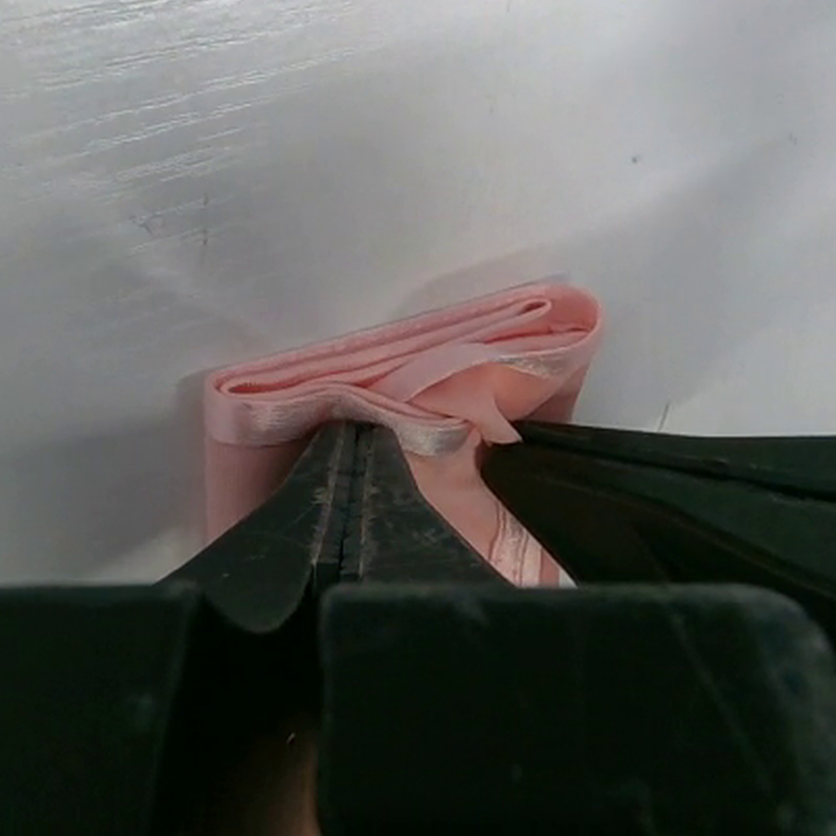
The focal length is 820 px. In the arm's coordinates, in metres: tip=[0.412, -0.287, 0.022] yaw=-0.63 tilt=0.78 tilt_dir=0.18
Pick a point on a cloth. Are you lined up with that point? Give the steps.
Cloth: pixel (441, 377)
Spot straight below the gripper: (335, 420)
Offset right in the picture ≈ 0.019 m
Offset up in the picture ≈ 0.008 m
Picture right, in the arm's axes = (cos(yaw), sin(yaw)) = (cos(-0.63), sin(-0.63)) = (0.808, -0.589)
Picture up, in the arm's axes = (-sin(yaw), cos(yaw)) = (0.589, 0.808)
Move = offset right · picture right + offset up · picture up = 0.019 · (0.808, -0.589) + 0.008 · (0.589, 0.808) = (0.020, -0.005) m
New position = tip + move = (0.412, -0.287) + (0.020, -0.005) = (0.432, -0.292) m
Length of the move = √(0.020² + (-0.005)²) = 0.021 m
Lined up (within 0.02 m)? 0.021 ≥ 0.02, so no
